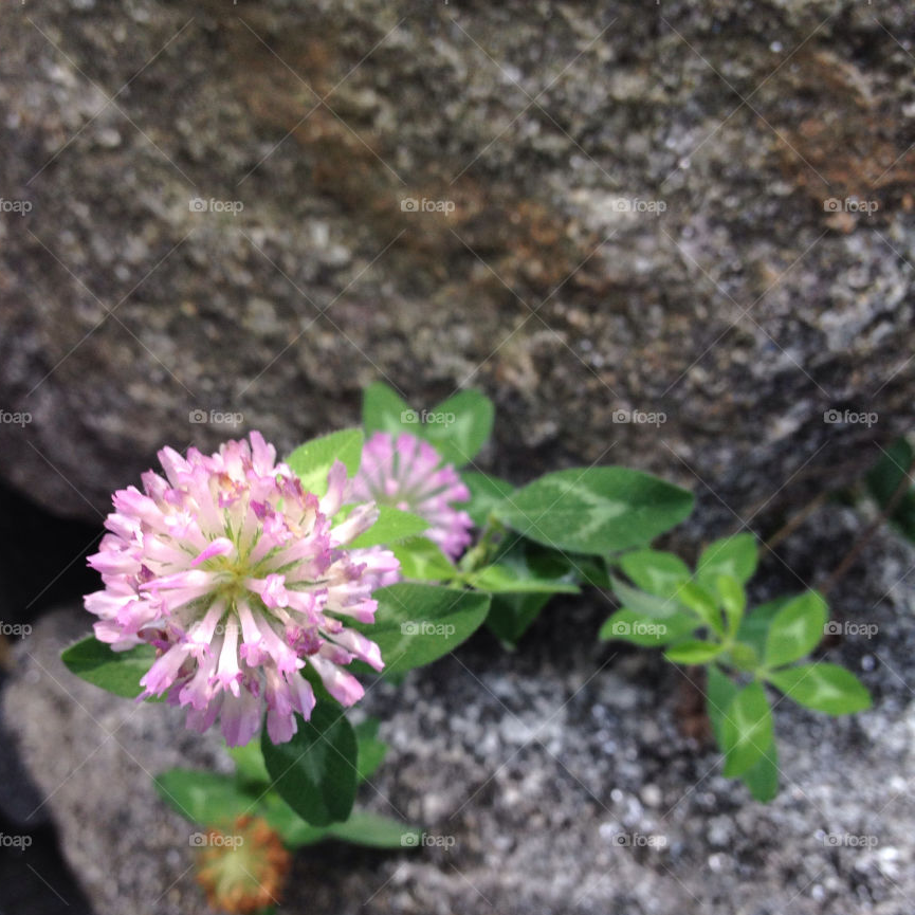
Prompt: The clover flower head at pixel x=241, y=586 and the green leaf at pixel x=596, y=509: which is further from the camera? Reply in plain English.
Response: The green leaf is further away.

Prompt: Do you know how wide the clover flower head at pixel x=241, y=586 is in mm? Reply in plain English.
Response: 26 millimeters or so.

